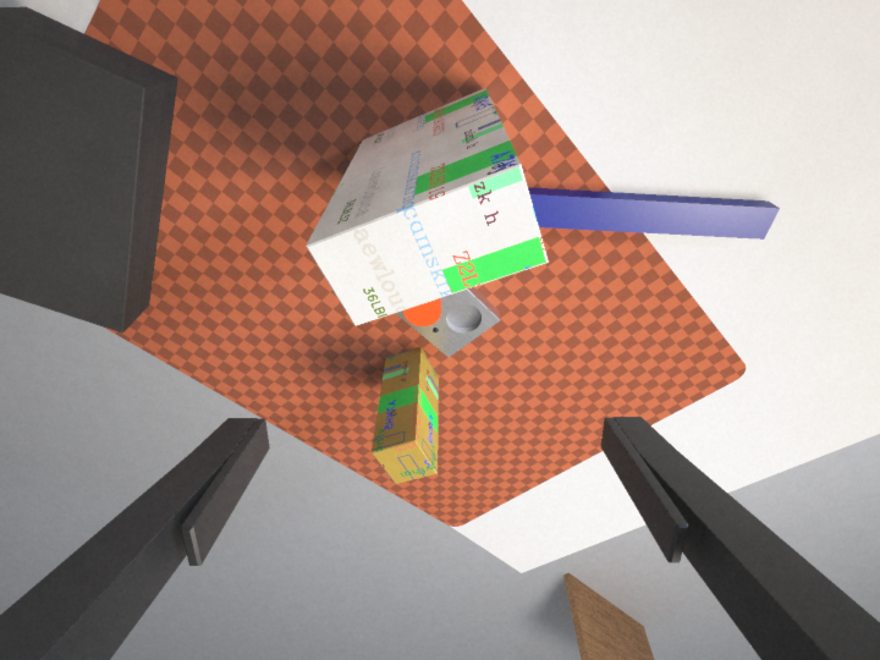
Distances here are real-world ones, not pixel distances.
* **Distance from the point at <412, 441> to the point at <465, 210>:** 22 centimetres
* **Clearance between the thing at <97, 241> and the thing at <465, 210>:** 13 centimetres
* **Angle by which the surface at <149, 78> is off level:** 90°
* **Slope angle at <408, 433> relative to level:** 90°
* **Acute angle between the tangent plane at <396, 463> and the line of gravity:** 90°
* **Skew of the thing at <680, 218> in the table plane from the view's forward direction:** 87°
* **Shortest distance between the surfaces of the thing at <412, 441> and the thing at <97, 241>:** 22 centimetres
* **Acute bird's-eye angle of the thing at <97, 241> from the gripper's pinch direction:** 65°
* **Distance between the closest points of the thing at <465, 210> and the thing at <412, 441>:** 15 centimetres
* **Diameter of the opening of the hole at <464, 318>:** 3 centimetres
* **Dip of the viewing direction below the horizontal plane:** 54°
